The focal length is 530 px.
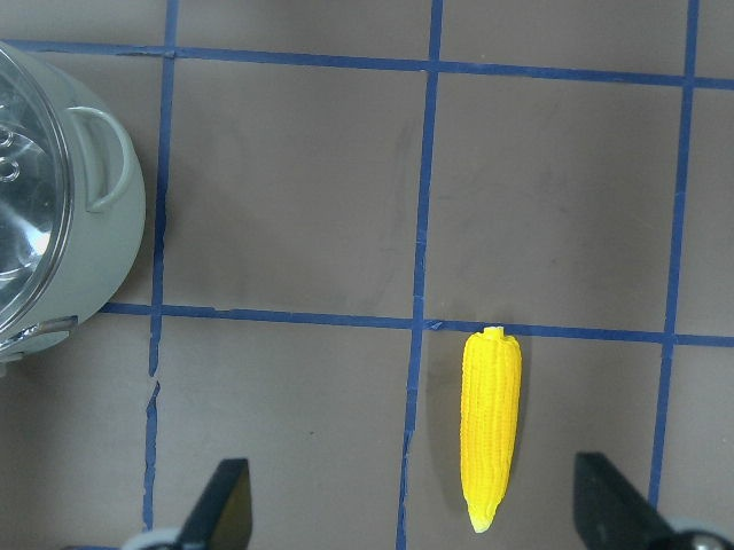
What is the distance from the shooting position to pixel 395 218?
48.9 centimetres

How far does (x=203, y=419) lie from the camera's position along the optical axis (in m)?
0.500

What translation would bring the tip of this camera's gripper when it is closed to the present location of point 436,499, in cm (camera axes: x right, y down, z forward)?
(5.2, 15.3, 34.3)

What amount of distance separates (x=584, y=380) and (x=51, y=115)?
0.483 metres

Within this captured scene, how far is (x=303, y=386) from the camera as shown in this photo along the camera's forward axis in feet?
1.634

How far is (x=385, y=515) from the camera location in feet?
1.655

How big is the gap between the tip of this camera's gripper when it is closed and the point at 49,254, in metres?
0.310

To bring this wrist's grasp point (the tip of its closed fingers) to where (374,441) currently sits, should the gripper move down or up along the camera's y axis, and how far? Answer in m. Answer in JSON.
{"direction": "down", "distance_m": 0.097}

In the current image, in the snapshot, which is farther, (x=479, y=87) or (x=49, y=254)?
(x=479, y=87)

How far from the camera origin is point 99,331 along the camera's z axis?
0.496 meters

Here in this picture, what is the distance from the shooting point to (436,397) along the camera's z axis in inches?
19.63

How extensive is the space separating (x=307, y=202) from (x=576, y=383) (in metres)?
0.301

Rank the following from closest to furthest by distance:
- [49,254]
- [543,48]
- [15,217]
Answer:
[49,254]
[15,217]
[543,48]

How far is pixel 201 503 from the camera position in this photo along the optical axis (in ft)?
0.397

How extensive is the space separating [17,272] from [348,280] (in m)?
0.261

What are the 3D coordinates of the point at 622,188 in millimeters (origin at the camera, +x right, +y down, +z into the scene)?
(232, -81, 487)

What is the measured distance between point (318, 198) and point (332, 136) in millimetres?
58

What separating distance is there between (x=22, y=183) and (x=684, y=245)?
1.832 ft

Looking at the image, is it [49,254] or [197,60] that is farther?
[197,60]

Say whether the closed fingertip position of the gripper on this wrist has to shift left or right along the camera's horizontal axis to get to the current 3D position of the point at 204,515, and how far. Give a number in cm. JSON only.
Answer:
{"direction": "left", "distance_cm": 4.8}

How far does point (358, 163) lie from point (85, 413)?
0.347 m

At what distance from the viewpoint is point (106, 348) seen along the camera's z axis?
0.497 metres

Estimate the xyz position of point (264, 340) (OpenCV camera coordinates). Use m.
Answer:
(-0.097, 0.060, 0.496)

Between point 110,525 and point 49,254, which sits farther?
point 110,525

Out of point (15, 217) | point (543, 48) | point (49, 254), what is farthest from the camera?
point (543, 48)

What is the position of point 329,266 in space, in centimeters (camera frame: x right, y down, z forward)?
(-3.6, -1.0, 49.2)

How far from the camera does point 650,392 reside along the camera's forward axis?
1.630ft
